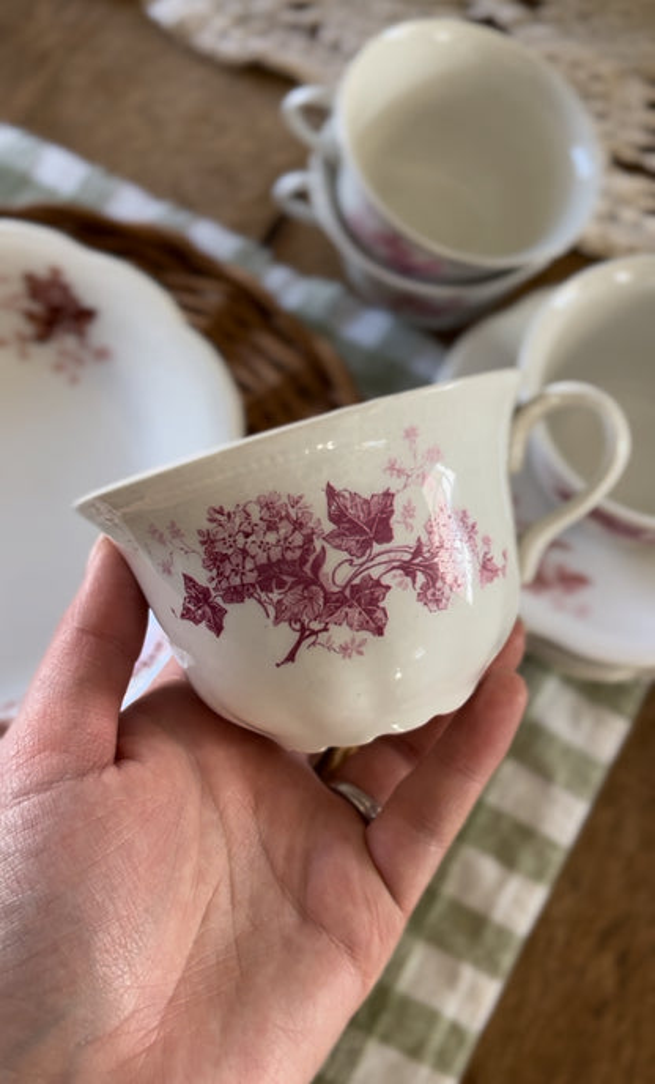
[request] Give an estimate of the overall length of the teacup rim near (192, 465).
[reply] 9.0 centimetres or so.
[request] Looking at this photo, what's the depth of the stacked teacup near (444, 167)?
[reply] Looks like 48.9 centimetres.
[request] Teleop here, how wide is the stacked teacup near (444, 167) so I can set the jaws?
[reply] 10.1 centimetres wide.
